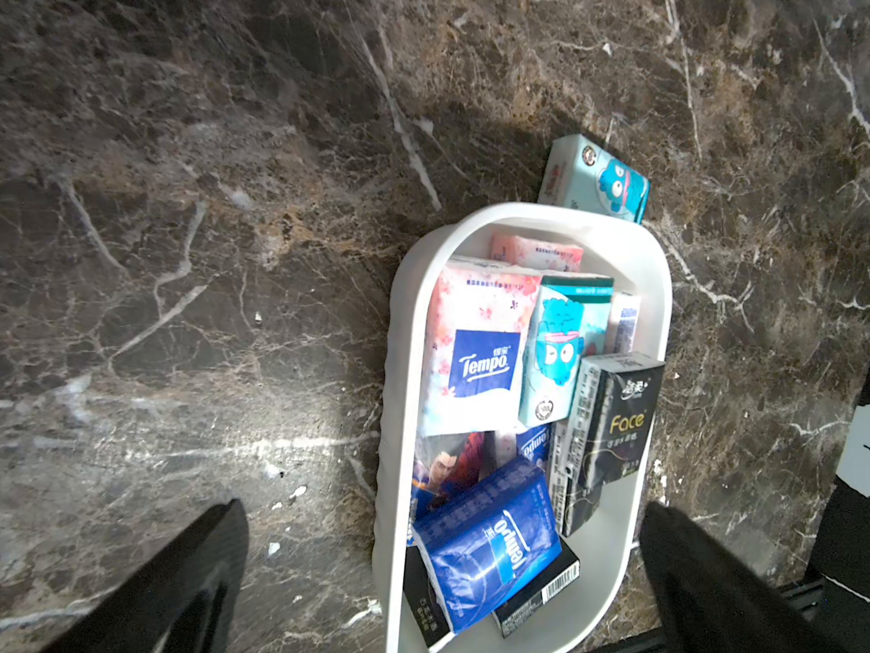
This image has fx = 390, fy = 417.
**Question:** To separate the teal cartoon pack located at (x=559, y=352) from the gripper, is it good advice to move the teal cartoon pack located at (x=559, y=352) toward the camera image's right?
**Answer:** yes

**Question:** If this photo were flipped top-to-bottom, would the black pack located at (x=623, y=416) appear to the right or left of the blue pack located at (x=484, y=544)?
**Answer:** right

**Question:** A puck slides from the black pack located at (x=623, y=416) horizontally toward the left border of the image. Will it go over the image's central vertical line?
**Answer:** yes

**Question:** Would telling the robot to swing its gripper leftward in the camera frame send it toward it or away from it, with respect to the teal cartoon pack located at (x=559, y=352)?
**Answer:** away from it

